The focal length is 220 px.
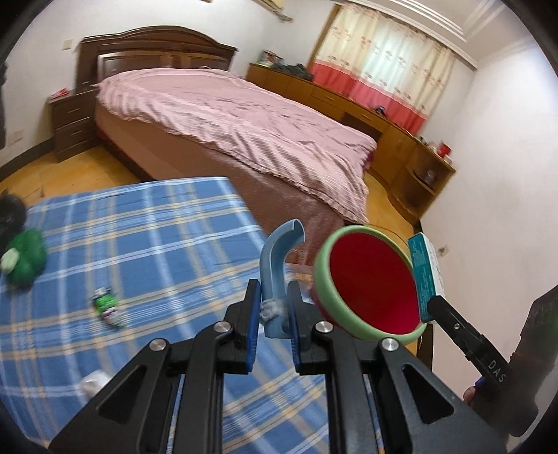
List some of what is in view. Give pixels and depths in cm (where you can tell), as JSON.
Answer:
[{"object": "small green wrapper", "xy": [106, 304], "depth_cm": 16.7}, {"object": "blue checked cloth", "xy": [139, 244], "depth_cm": 25.4}, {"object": "box", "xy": [425, 272], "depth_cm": 16.2}, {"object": "pink-covered bed", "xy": [226, 118], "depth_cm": 86.6}, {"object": "white scrap", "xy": [93, 382]}]

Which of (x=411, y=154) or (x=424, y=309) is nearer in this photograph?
(x=424, y=309)

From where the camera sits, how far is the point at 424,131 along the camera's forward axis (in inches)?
90.24

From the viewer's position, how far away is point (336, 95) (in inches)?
95.17

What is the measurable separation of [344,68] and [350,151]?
7.469 feet

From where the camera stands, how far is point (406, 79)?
2022 mm

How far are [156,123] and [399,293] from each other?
1.137m

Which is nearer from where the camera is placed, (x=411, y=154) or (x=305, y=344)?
(x=305, y=344)

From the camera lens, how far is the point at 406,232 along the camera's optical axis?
1.860 m

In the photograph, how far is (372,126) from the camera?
2397 millimetres

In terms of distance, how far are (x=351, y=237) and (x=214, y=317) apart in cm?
29.5

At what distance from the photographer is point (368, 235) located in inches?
16.42

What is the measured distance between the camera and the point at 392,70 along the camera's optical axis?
2.059m

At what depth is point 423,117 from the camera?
219.0 cm

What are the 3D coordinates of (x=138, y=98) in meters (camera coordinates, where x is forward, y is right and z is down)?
(0.908, -0.828, -0.800)

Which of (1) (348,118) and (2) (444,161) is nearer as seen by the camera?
(2) (444,161)

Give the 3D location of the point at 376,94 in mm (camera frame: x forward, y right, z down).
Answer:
(2362, 1427, -1950)

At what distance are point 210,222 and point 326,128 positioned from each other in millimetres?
1367
